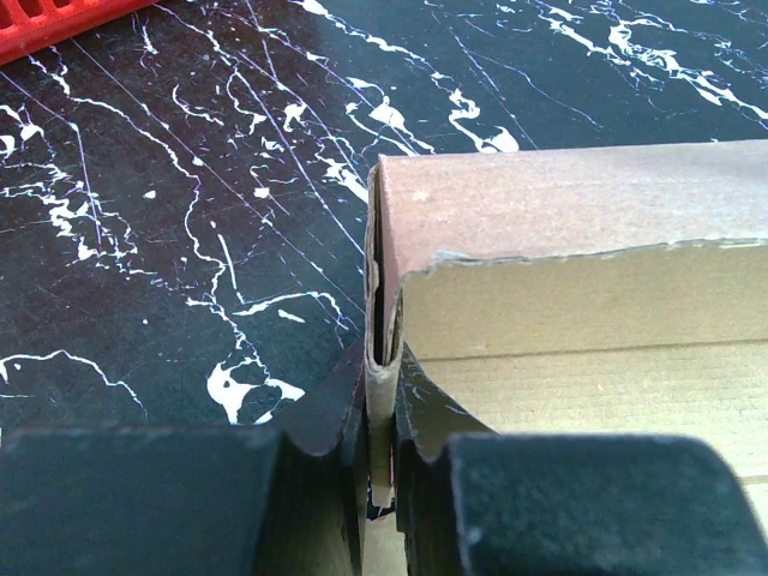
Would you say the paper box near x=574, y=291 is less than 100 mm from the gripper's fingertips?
Yes.
